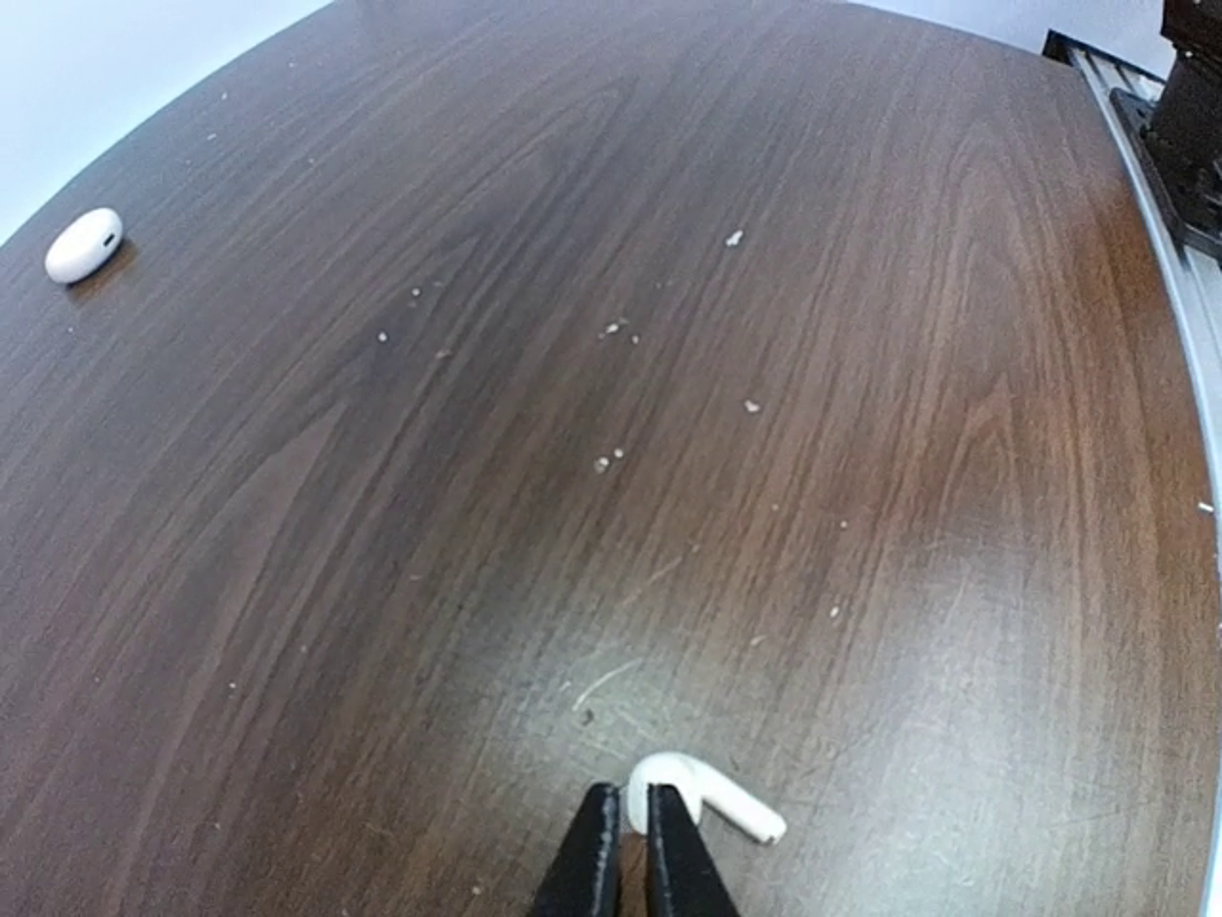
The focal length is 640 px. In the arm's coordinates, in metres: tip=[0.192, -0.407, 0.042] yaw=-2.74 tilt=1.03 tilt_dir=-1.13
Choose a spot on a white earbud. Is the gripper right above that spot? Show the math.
White earbud: at (701, 784)
Going straight down, the gripper lands at: (643, 824)
Gap right in the picture ≈ 0.012 m
Gap up in the picture ≈ 0.008 m
Picture right, in the arm's axes = (cos(yaw), sin(yaw)) = (cos(-2.74), sin(-2.74)) = (-0.920, -0.391)
Picture up, in the arm's axes = (-sin(yaw), cos(yaw)) = (0.391, -0.920)
Move = gap right · picture right + gap up · picture up = 0.012 · (-0.920, -0.391) + 0.008 · (0.391, -0.920) = (-0.008, -0.012) m
New position = tip + move = (0.192, -0.407) + (-0.008, -0.012) = (0.184, -0.419) m
Length of the move = √((-0.008)² + (-0.012)²) = 0.014 m
Lined up (within 0.02 m)? 0.014 < 0.02, so yes
